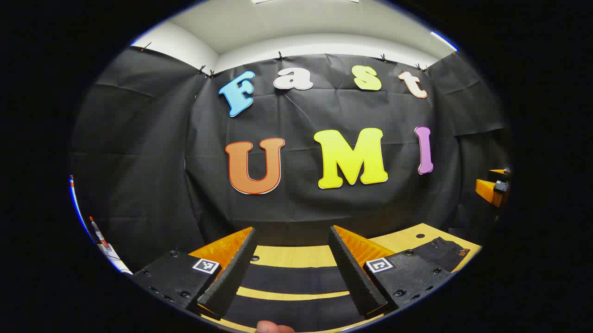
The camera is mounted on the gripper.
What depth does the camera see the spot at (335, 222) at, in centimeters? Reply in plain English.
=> From the viewpoint of this photo, the spot at (335, 222) is 62.0 centimeters away.
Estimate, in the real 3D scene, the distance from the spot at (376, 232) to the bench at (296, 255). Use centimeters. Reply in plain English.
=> A string stretched from the spot at (376, 232) to the bench at (296, 255) would measure 41.6 centimeters.
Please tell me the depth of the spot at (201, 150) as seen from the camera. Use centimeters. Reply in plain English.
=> The spot at (201, 150) appears at a camera distance of 69.4 centimeters.
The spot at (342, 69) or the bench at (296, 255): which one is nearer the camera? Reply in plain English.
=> Comparing the spot at (342, 69) and the bench at (296, 255), the smaller distance from the camera belongs to the bench at (296, 255).
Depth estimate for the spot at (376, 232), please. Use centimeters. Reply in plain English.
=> From where the picture was taken, the spot at (376, 232) is about 61.1 centimeters away.
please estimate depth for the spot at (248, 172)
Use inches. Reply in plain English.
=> The spot at (248, 172) lies at roughly 27.1 inches from the camera.
